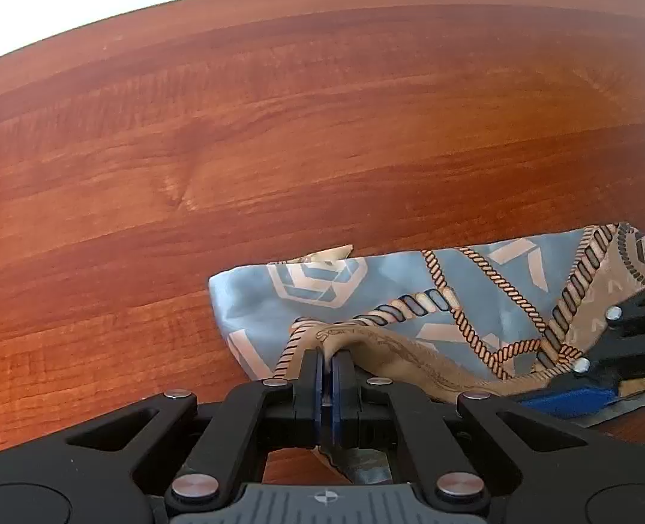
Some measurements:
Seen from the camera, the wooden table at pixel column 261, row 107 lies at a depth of 36 centimetres.
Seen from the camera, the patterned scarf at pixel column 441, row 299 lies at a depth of 27 centimetres.
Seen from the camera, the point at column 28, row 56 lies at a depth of 43 centimetres.
